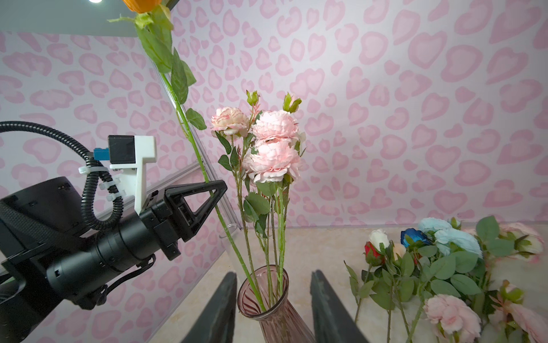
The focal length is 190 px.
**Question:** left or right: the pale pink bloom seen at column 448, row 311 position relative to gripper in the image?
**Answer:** right

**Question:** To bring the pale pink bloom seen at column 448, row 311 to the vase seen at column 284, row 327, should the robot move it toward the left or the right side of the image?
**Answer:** left

